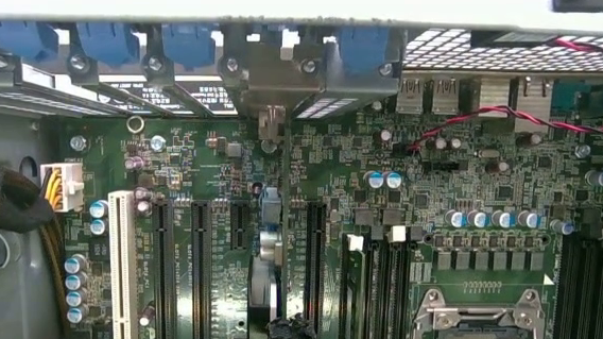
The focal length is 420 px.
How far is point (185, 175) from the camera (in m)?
0.222
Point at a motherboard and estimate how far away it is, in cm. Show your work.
Pixel: (415, 253)
Edges: (65, 234), (560, 251)
Span in the image = sqrt((560 - 65)^2 + (251 - 234)^2) = 495 px
Actual span ≈ 27.4 cm
Depth = focal length * actual span / span in the image = 420 * 27.4 / 495 = 23.2 cm
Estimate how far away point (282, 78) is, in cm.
11.2
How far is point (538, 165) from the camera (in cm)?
22.5
